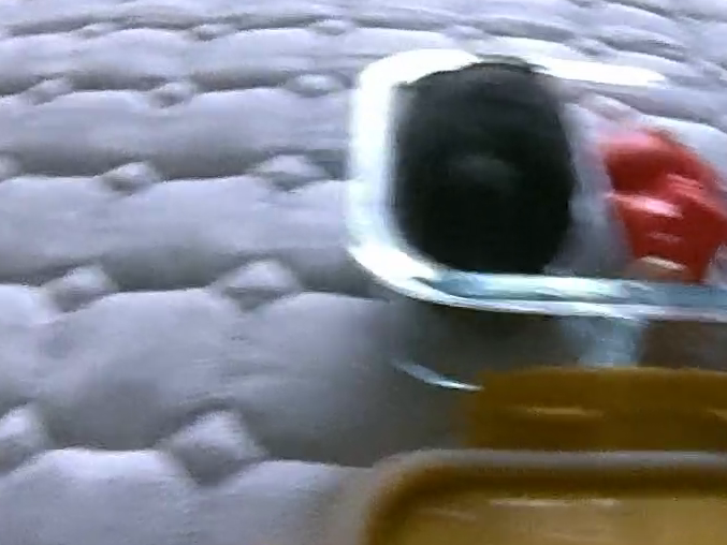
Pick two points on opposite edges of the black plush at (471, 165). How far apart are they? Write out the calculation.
Physical span ≈ 5.4 cm
Opposite edges: (395, 164), (574, 168)
Apparent span = √((574 - 395)² + (168 - 164)²) = 179 px
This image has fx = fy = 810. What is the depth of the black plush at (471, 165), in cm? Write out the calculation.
Distance from the camera = focal length · physical span / apparent span = 810 · 5.4 / 179 = 24.4 cm
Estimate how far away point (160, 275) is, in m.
0.274
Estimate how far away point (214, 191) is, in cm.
30.6
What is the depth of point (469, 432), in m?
0.234
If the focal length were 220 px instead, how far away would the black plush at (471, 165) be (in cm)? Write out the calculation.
Distance from the camera = focal length · physical span / apparent span = 220 · 5.4 / 179 = 6.6 cm
